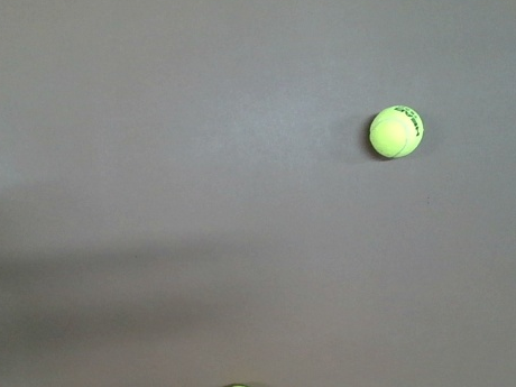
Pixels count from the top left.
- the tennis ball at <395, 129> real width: 6.5cm
